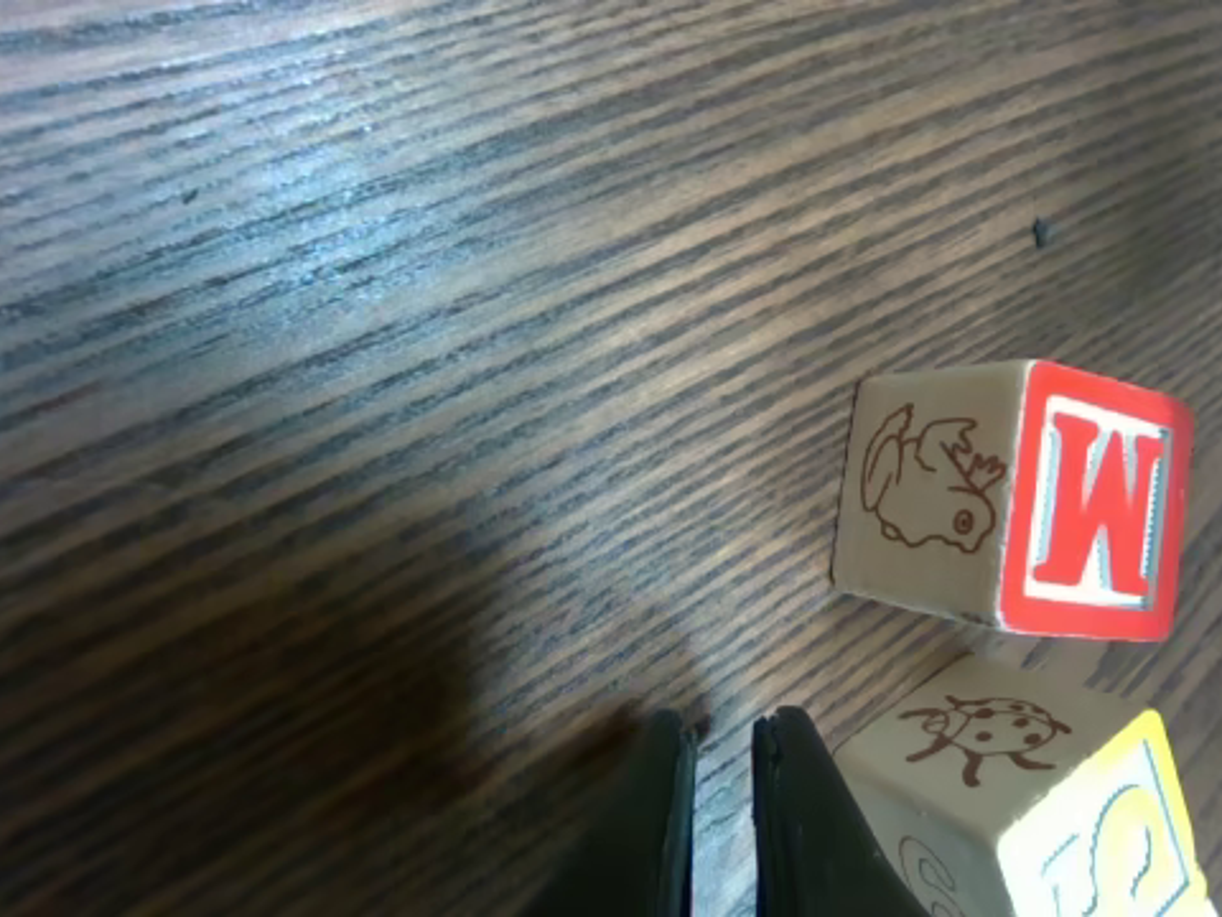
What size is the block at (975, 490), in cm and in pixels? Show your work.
Real span: about 4.2 cm
Edges: (845, 476), (1181, 514)
Span in the image = sqrt((1181 - 845)^2 + (514 - 476)^2) = 338 px
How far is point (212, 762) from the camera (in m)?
0.081
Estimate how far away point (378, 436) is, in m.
0.088
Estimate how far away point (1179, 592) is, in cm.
15.0
